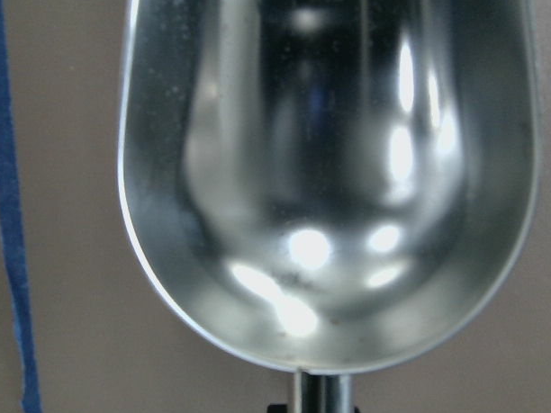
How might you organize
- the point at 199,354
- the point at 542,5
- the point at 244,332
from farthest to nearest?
the point at 199,354 → the point at 542,5 → the point at 244,332

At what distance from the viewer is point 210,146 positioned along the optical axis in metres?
0.139

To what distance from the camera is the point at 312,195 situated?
0.456ft

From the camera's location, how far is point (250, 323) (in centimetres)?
12.6

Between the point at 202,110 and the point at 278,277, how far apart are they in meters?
0.061

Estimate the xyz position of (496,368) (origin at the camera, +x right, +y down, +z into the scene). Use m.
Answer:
(0.094, 0.069, 0.176)

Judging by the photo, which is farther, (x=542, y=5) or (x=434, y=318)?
(x=542, y=5)

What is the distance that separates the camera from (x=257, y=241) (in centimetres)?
13.7

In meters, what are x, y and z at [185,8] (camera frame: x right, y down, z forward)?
(-0.029, -0.064, 0.135)

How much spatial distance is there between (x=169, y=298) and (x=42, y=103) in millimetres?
95

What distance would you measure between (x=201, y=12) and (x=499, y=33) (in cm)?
9.9

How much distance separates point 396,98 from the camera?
0.455ft

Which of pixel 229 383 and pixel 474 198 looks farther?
pixel 229 383

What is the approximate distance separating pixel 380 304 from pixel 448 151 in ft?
0.184

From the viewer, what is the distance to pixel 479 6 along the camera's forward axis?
0.445 feet

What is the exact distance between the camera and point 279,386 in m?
0.180

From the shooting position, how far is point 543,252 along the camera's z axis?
16.6 centimetres

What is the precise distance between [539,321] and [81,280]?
19.1 cm

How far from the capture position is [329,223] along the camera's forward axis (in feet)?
0.452

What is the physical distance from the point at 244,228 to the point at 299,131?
0.037 metres

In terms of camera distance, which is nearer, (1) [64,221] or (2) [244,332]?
(2) [244,332]

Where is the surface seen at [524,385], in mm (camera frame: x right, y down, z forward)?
(107, 77, 177)

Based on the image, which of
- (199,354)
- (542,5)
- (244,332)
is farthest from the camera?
(199,354)
